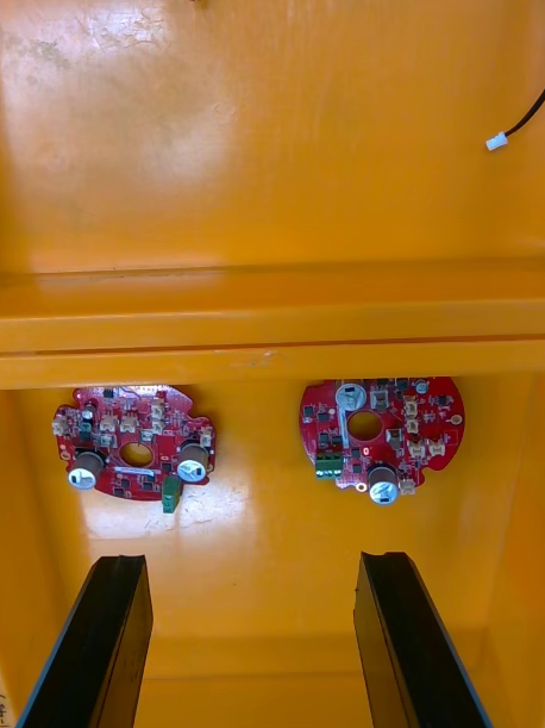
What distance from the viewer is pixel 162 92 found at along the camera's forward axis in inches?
8.25

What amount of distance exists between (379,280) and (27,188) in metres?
0.18

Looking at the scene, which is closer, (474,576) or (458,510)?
(458,510)

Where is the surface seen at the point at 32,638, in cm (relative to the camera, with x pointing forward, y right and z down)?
(29.7, -15.3, 17.5)

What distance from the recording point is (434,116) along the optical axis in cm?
21.8

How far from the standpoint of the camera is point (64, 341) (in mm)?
186

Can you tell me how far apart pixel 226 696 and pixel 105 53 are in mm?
416

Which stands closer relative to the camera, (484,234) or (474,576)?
(484,234)

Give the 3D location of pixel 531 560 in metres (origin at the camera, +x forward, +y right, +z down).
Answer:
(0.288, 0.155, 0.118)

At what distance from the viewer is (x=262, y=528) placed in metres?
0.31

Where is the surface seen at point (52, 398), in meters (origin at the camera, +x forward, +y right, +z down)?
(0.267, -0.127, 0.020)

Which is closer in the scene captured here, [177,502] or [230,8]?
[230,8]

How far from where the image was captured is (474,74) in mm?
212

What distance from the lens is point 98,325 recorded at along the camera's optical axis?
0.605 ft

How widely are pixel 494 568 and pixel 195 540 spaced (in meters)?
0.20

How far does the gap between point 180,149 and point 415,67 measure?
115mm

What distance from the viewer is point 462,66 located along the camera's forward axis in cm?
21.0

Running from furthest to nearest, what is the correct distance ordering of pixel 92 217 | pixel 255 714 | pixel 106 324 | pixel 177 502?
pixel 255 714, pixel 177 502, pixel 92 217, pixel 106 324

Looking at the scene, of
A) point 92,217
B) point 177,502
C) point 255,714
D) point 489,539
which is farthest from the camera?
point 255,714

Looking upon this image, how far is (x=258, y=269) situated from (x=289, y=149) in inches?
2.34

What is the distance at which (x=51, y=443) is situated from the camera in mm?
278

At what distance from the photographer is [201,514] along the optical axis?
301 millimetres

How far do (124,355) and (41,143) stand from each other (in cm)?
11.7
